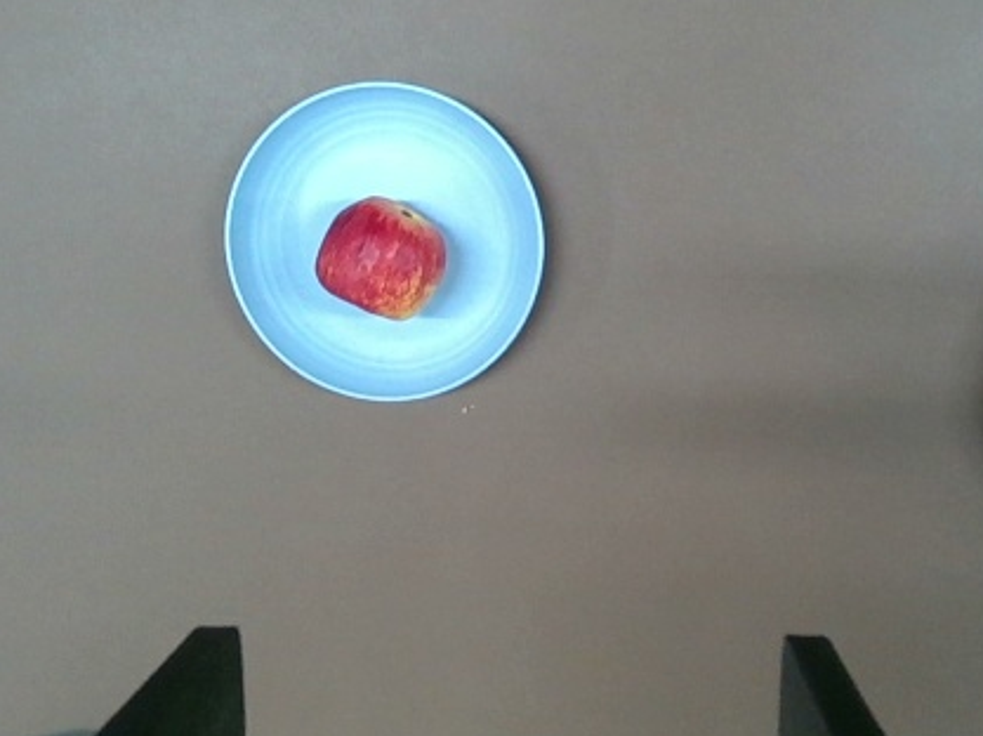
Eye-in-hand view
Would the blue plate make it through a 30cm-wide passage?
Yes
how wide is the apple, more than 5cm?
Yes
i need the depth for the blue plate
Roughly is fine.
57cm
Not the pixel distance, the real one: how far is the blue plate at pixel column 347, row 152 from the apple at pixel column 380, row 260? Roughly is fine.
10cm
